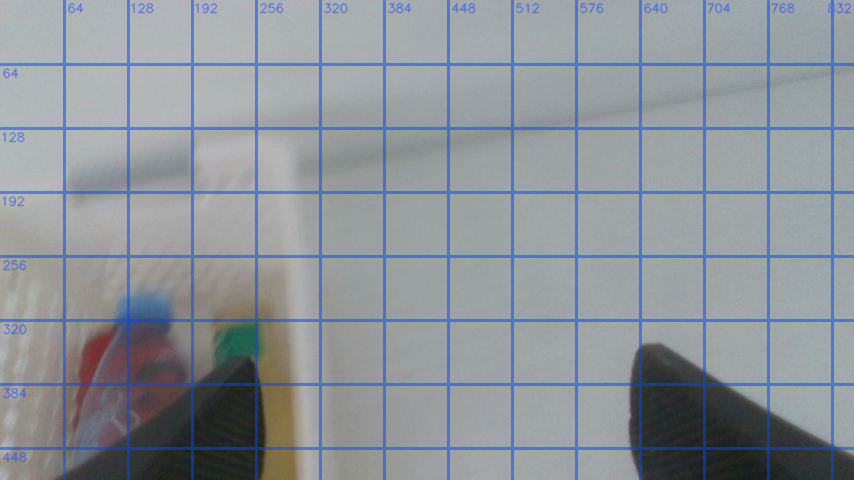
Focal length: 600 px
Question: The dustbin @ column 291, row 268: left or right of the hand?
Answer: left

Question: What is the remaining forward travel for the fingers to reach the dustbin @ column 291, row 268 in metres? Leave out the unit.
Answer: 0.192

